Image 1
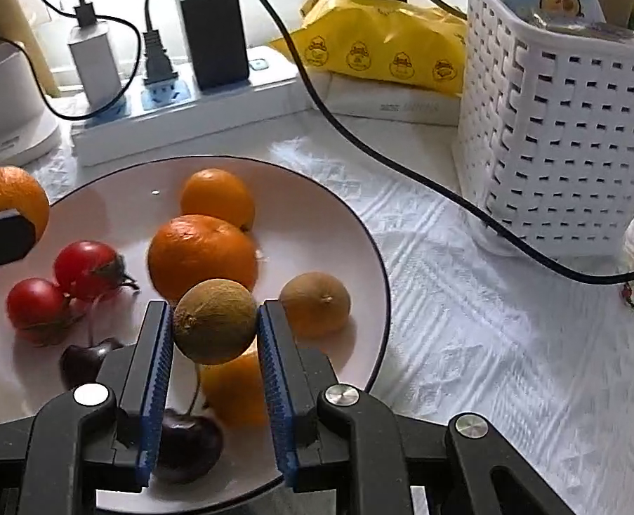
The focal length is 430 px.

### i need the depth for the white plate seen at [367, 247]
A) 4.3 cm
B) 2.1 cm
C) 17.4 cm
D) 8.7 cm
C) 17.4 cm

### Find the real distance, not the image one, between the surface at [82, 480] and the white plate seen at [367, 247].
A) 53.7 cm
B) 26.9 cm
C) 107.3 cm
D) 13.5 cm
D) 13.5 cm

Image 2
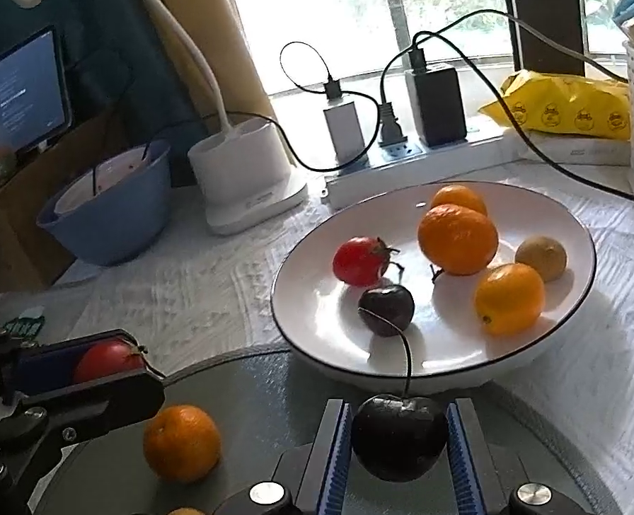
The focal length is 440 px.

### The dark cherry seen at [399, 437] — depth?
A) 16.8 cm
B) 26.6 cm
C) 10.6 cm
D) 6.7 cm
C) 10.6 cm

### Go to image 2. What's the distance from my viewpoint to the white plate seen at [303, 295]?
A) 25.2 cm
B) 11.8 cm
A) 25.2 cm

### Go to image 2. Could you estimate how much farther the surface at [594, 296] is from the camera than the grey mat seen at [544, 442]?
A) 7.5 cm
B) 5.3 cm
B) 5.3 cm

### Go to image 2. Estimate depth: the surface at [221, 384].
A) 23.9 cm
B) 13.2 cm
A) 23.9 cm

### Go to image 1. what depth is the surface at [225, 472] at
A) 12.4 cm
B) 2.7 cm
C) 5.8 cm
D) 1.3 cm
A) 12.4 cm

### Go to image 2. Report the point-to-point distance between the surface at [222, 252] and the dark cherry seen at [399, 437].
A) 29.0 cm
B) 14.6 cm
A) 29.0 cm

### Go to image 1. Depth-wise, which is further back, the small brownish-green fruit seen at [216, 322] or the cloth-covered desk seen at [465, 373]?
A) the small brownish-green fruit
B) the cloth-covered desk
B) the cloth-covered desk

